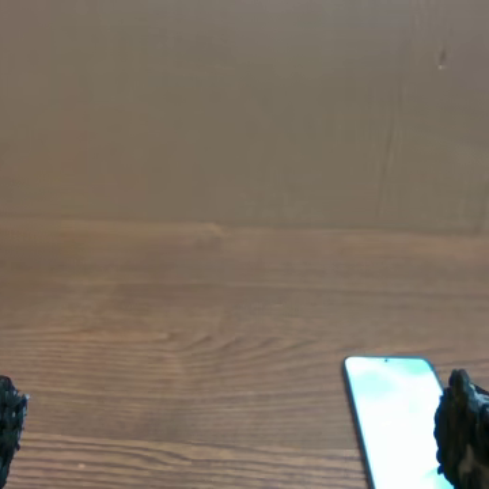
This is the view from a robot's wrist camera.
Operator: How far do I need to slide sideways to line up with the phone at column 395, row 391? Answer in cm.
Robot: 12.8 to the right
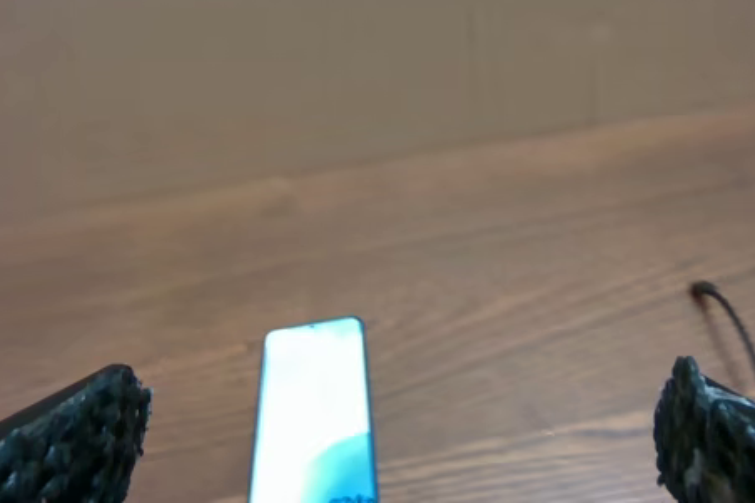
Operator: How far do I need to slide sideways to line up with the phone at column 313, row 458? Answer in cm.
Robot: 5.8 to the left
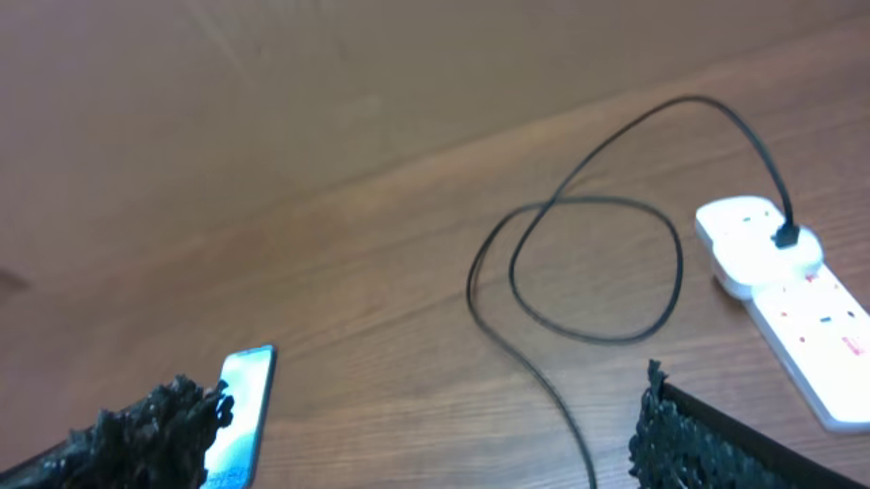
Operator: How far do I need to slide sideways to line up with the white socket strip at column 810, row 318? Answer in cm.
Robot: 28.9 to the right
